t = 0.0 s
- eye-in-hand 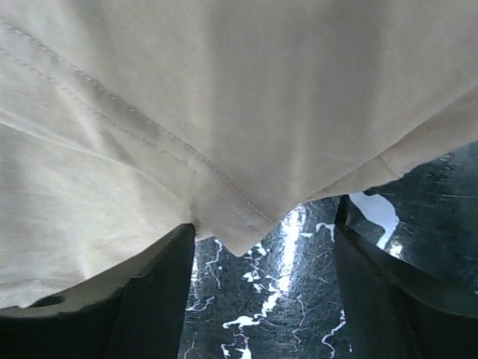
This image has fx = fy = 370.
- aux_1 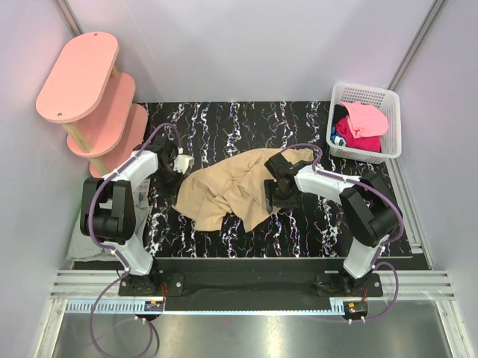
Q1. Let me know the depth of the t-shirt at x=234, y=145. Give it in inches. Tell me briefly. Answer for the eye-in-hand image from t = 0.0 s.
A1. Estimated at 5.1 inches.

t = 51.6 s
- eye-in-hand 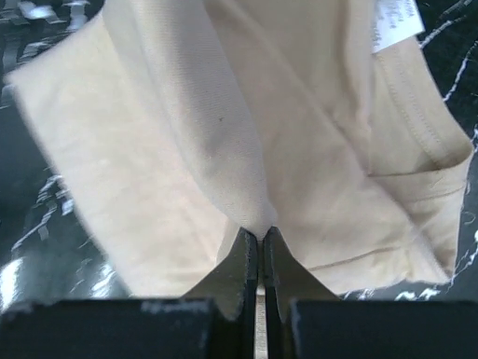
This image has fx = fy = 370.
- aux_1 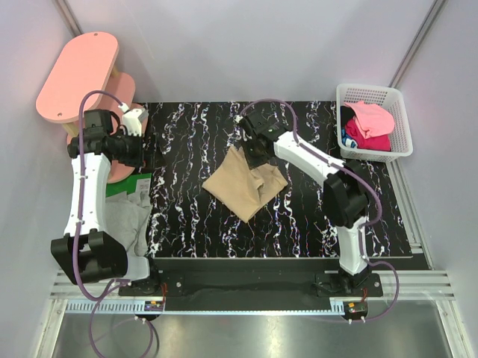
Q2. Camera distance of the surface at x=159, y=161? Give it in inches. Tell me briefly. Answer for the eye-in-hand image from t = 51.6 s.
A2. Approximately 9.5 inches.

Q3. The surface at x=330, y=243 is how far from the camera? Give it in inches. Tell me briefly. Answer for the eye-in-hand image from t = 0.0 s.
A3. Approximately 6.0 inches.

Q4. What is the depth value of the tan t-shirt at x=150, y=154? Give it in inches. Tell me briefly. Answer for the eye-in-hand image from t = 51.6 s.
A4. Its depth is about 9.5 inches.

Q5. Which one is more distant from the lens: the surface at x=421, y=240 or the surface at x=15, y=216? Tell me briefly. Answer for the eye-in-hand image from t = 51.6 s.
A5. Farther: the surface at x=15, y=216

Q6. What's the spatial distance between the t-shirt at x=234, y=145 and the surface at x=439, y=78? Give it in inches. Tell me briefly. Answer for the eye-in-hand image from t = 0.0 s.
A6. About 2.7 inches apart.

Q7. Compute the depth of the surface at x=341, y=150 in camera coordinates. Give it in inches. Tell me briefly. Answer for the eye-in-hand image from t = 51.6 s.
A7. Depth: 8.7 inches.

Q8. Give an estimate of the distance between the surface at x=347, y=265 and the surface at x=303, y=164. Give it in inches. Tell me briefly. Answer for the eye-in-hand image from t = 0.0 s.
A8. Best guess: 1.5 inches.

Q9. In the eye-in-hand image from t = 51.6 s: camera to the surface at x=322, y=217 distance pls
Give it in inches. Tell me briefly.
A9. It's about 8.9 inches away.

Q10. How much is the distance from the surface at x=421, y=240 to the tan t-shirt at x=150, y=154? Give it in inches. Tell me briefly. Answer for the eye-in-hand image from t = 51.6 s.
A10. Somewhere around 7.2 inches.

